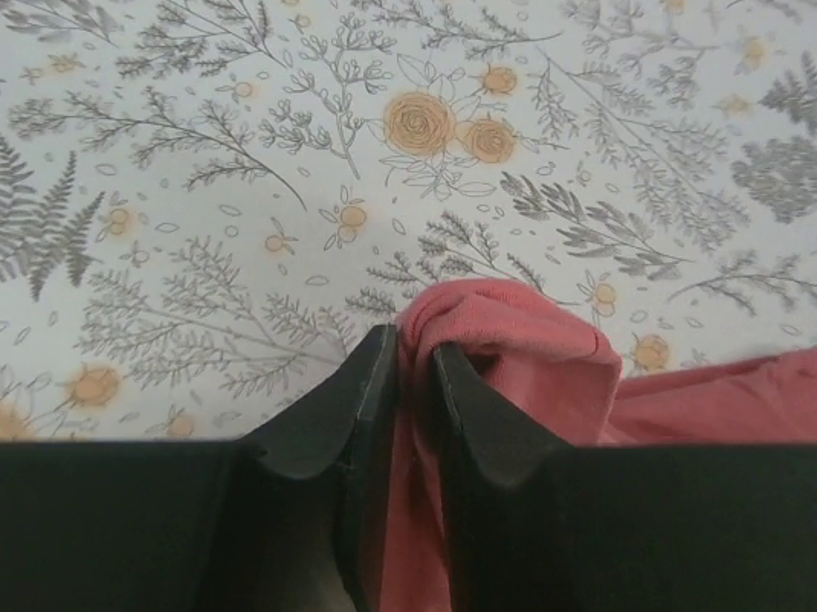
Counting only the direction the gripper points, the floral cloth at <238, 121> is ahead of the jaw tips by 18.3 cm.
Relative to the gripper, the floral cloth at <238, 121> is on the left.
